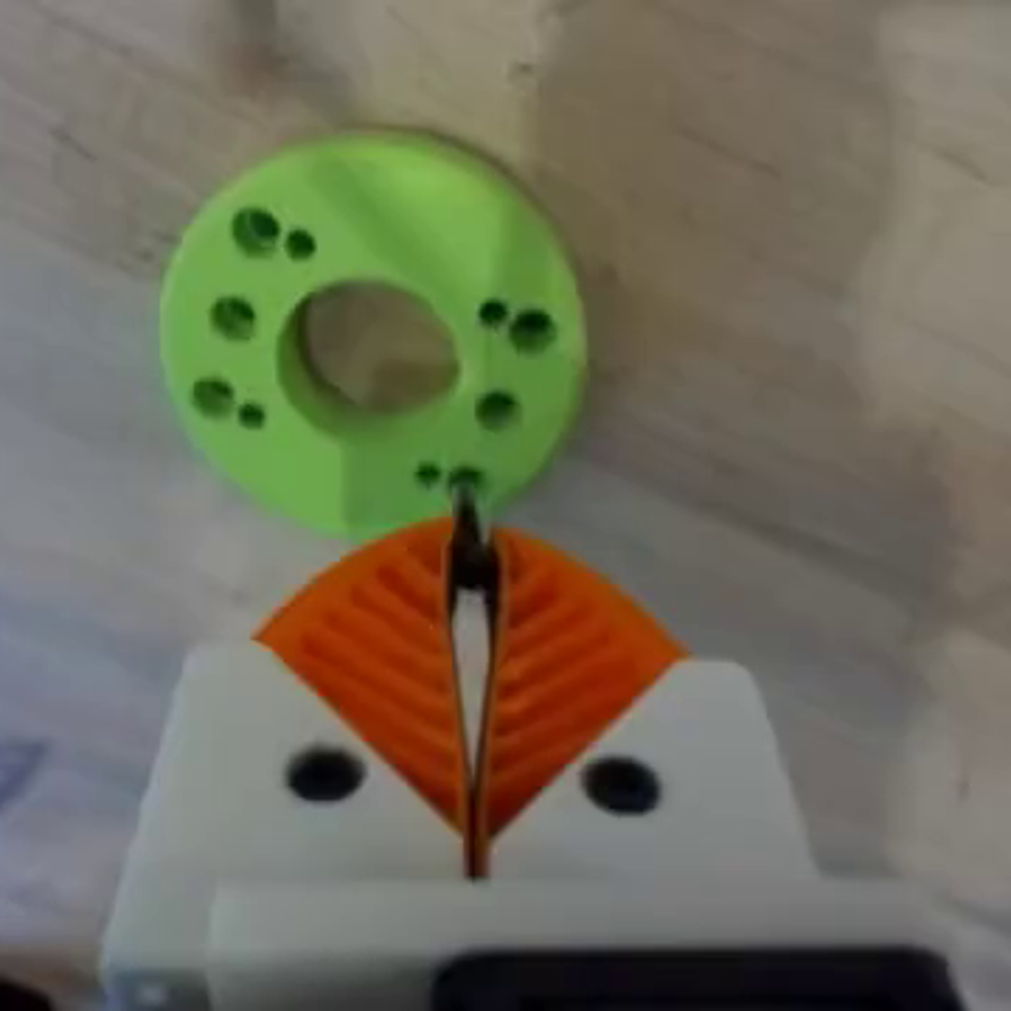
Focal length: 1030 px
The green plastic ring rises 2.0 cm from the table.
